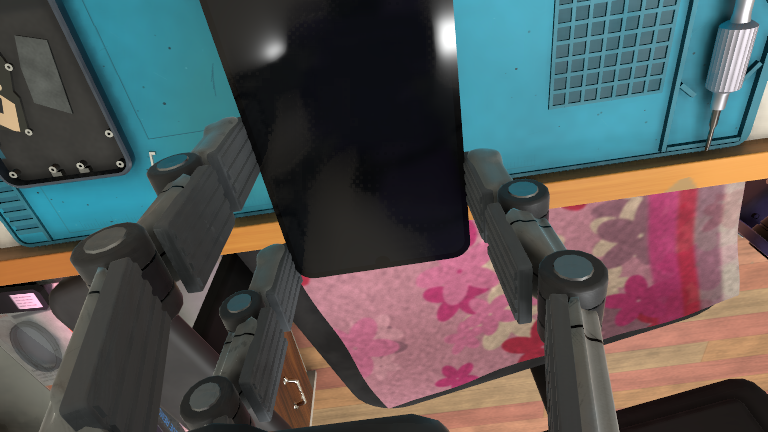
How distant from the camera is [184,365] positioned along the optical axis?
0.405 m

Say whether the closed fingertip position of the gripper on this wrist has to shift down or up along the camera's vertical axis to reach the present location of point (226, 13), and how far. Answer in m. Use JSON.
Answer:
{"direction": "up", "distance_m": 0.059}

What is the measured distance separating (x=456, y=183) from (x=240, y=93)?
8.0cm

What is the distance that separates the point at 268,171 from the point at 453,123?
66mm

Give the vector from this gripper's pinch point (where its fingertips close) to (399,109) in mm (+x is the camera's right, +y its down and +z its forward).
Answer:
(10, -36, -7)

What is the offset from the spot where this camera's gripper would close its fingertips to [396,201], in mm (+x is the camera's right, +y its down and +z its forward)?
(10, -6, 12)

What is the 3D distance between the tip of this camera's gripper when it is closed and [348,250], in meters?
0.029

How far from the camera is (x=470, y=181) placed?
0.150 metres

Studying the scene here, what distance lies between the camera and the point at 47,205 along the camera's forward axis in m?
0.270

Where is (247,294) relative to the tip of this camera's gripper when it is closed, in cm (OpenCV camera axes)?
(-4.2, 2.7, 0.1)

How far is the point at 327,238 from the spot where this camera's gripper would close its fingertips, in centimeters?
2.8

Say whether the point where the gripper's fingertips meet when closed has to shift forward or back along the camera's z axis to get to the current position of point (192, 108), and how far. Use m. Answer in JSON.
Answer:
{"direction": "forward", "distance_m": 0.087}

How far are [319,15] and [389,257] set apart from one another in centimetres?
9.3

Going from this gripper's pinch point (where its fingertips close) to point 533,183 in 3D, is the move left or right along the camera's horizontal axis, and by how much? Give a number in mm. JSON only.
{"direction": "right", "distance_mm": 50}

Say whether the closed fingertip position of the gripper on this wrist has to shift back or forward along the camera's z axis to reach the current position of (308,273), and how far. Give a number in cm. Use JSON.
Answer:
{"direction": "forward", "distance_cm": 3.0}

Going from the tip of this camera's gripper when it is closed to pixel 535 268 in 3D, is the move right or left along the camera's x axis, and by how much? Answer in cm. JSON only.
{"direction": "right", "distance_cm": 4.5}

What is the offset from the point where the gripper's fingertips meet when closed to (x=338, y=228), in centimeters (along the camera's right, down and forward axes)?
(-1.2, 0.4, 1.8)

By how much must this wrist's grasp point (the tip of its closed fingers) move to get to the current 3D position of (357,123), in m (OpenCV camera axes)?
(-0.004, -0.032, -0.005)

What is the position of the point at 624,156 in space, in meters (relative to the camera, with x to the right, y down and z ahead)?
(0.143, -0.035, 0.267)

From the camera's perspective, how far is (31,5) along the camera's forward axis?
0.688ft
